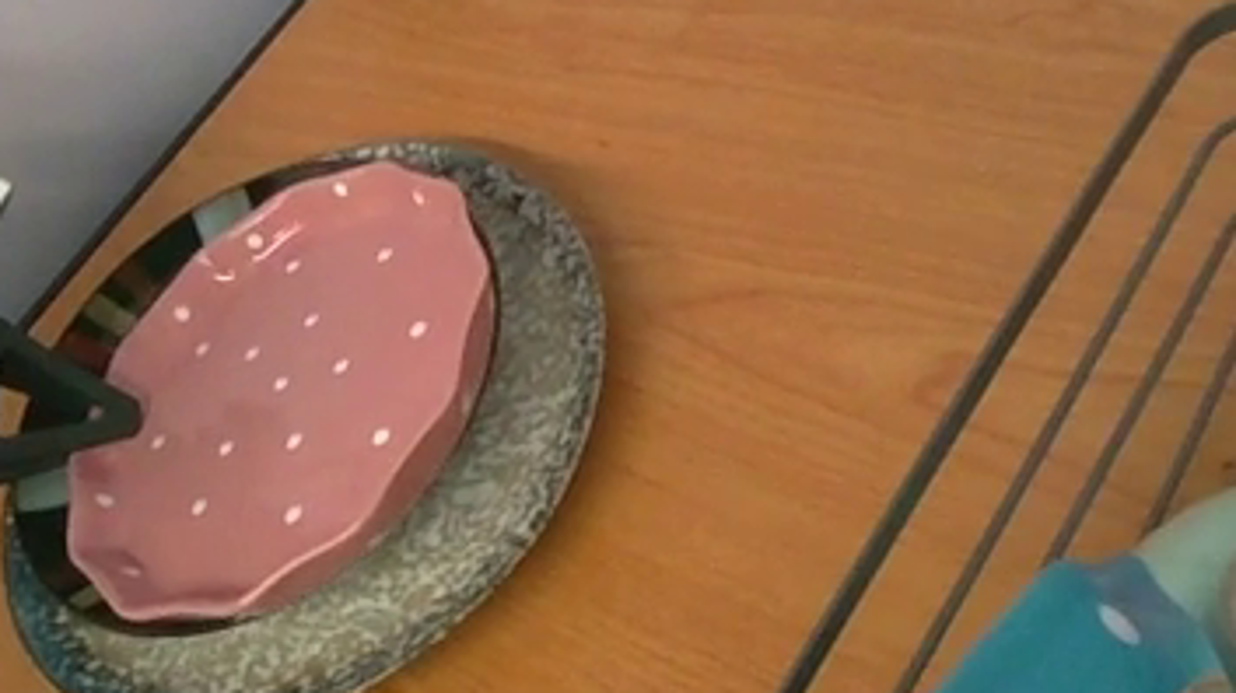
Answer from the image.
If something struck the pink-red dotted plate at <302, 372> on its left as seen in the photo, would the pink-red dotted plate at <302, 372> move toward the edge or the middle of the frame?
the middle
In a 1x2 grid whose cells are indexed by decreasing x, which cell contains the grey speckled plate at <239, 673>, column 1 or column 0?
column 1
